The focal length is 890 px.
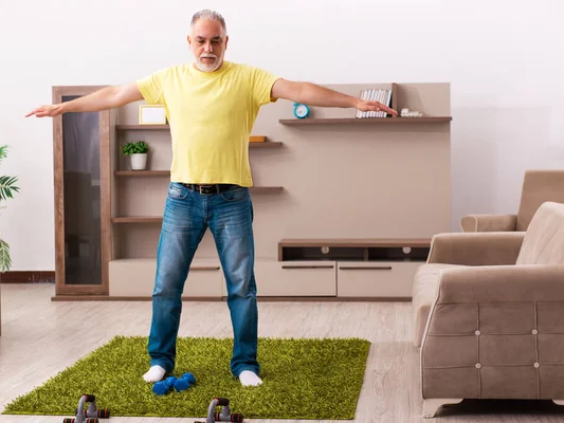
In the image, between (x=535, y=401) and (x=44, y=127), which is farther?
(x=44, y=127)

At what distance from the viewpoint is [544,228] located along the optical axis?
394 centimetres

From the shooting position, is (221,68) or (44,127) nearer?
(221,68)

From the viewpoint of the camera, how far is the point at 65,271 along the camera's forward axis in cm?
654

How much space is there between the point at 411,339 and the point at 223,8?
3.37 meters

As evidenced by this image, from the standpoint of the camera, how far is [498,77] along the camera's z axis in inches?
269

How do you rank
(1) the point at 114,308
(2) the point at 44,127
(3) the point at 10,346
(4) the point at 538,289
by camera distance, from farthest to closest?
(2) the point at 44,127
(1) the point at 114,308
(3) the point at 10,346
(4) the point at 538,289

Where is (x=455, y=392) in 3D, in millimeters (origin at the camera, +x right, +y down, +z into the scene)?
(652, 682, 3349)

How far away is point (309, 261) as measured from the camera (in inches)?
251

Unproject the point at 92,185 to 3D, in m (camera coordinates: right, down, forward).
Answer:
(-1.39, -0.19, 6.49)

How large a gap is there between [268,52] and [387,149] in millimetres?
1295

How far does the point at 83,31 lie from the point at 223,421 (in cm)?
476

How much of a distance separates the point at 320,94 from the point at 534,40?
12.4 ft

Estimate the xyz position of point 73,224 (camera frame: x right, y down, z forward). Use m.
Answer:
(-1.53, 0.10, 6.52)

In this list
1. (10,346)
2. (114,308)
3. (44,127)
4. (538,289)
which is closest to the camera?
(538,289)

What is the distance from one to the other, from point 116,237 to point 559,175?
127 inches

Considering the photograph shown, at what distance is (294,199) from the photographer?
6.62 m

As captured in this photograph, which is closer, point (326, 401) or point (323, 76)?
point (326, 401)

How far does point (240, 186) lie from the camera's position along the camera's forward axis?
374 cm

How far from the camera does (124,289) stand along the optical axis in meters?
6.49

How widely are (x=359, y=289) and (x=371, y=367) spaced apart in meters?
2.11

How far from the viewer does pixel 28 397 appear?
364 centimetres

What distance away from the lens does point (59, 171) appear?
6463 millimetres
